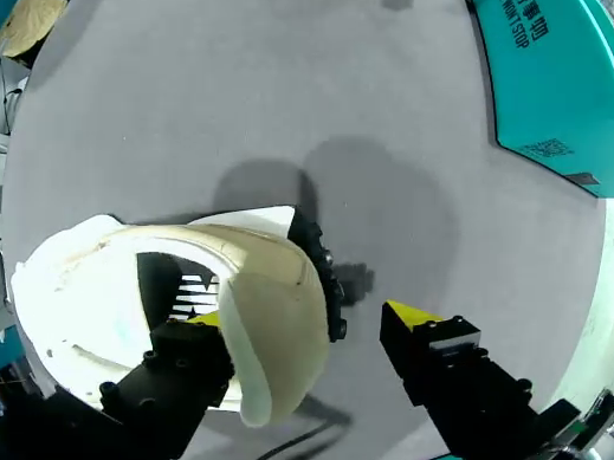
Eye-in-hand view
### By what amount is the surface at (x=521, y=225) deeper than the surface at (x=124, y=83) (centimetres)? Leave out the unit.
2.5

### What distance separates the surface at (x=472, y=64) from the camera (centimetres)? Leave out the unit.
16.1

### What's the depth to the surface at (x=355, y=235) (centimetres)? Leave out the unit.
17.0

